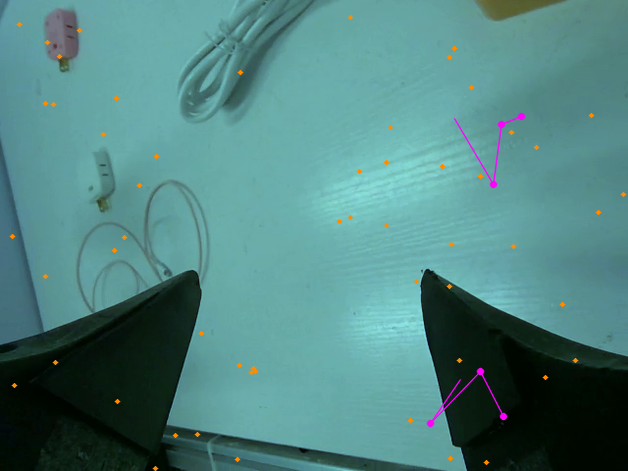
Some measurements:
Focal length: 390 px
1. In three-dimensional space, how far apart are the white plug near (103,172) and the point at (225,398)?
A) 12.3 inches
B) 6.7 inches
A)
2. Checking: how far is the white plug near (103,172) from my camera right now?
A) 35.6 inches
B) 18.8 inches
B)
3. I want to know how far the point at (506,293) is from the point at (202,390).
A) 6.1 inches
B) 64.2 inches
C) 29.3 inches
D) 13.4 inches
D)
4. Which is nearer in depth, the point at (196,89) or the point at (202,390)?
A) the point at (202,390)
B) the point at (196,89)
B)
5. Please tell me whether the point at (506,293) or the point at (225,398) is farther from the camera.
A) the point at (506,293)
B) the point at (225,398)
B)
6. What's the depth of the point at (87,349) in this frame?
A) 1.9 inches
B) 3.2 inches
B)
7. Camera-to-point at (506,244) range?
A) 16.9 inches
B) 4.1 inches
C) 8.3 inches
C)
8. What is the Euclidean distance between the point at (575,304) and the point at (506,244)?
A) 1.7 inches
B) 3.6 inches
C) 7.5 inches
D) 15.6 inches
A)
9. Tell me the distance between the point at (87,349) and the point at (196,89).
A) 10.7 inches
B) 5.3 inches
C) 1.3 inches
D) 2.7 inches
A)
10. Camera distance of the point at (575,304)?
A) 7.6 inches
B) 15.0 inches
A)
